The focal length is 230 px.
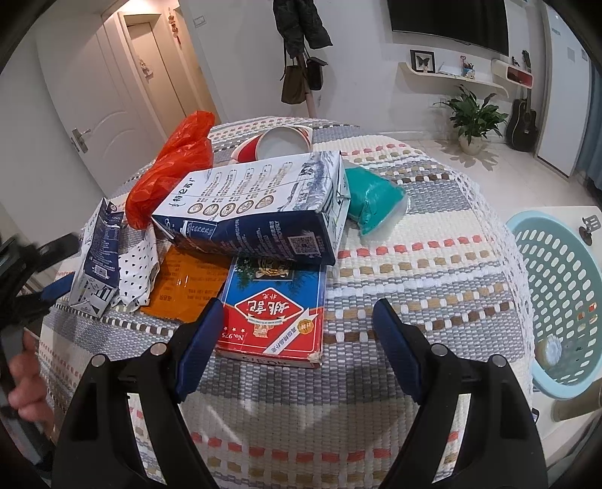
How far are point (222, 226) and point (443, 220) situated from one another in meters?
0.152

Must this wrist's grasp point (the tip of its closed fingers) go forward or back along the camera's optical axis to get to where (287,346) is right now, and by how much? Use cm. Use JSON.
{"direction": "back", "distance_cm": 2.6}

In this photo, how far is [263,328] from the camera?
0.110m

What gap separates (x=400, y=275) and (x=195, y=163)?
195 mm

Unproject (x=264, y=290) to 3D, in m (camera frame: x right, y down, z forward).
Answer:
(-0.019, 0.025, 0.120)

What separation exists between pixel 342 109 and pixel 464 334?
1.742m

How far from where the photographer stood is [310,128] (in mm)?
269

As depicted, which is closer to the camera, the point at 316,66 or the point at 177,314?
the point at 177,314

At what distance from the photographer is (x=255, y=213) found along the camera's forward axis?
11.1 cm

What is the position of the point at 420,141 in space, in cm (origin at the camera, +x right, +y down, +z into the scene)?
(95.2, -82.3, 154.7)

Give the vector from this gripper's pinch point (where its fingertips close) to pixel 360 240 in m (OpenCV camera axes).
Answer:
(0.040, -0.039, 0.026)

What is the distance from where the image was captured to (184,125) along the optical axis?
0.598 feet

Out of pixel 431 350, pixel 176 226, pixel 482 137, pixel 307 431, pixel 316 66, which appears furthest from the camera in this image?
pixel 482 137

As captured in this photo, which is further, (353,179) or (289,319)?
(353,179)

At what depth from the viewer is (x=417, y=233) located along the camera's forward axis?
14.9 cm

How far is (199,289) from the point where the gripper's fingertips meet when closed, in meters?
0.068

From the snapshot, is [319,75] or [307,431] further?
[319,75]

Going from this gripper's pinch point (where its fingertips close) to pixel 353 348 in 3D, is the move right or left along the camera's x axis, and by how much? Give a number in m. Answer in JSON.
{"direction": "right", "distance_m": 0.027}

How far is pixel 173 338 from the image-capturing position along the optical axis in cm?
7.6

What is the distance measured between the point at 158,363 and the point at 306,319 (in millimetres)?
70

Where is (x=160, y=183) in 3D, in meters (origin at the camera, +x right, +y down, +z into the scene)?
(-0.119, -0.052, 0.165)

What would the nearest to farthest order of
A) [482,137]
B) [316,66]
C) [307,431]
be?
[307,431] < [316,66] < [482,137]

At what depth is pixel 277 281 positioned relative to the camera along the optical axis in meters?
0.122

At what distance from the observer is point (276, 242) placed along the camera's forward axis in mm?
113

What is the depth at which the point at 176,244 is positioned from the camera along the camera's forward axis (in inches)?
6.05

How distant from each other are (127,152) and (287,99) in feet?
4.437

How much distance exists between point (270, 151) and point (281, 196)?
0.096 m
